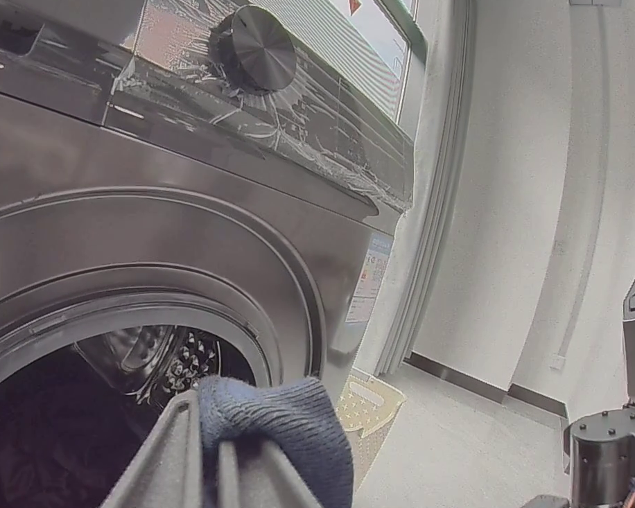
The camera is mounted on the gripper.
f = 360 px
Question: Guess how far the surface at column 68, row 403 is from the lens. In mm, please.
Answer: roughly 385 millimetres

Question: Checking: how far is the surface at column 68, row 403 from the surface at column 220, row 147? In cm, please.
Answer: roughly 41.5 centimetres

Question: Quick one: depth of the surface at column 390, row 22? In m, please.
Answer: roughly 1.798 metres

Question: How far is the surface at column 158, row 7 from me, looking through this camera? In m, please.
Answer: roughly 0.149 metres

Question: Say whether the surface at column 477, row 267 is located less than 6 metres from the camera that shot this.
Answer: yes

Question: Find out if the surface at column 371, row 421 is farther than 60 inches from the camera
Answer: no

